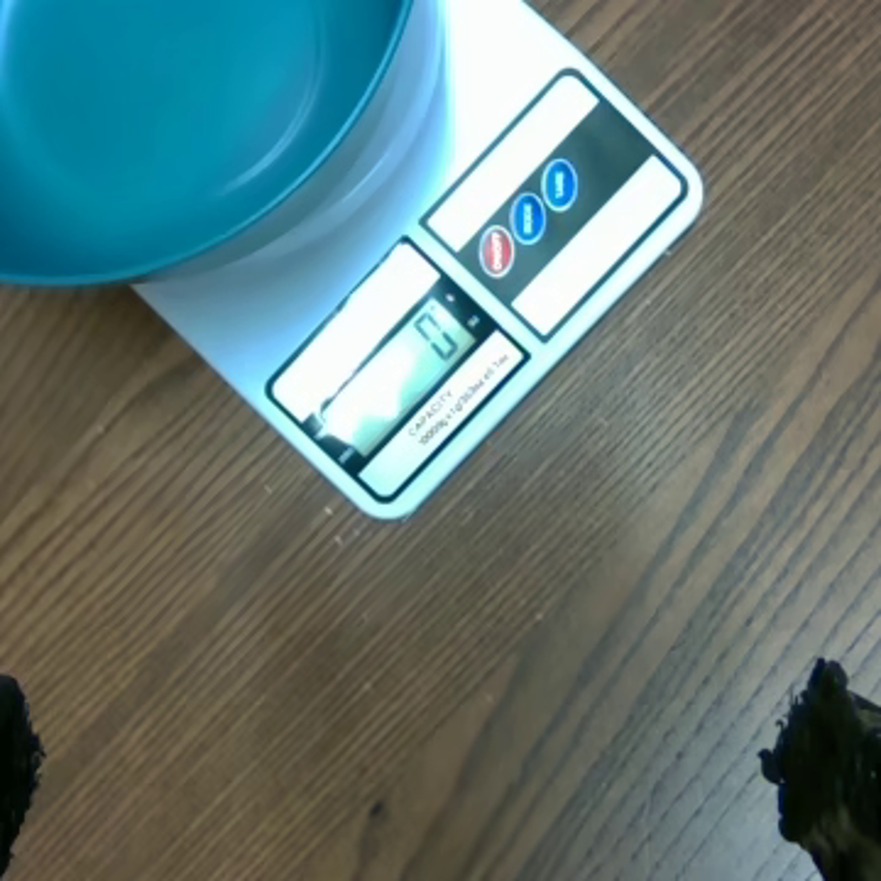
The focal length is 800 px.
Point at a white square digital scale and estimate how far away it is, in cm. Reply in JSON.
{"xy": [397, 304], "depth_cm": 25.4}
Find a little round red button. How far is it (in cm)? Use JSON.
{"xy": [495, 243], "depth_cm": 25.2}
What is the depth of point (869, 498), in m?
0.258
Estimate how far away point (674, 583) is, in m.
0.264
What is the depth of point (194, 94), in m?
0.245
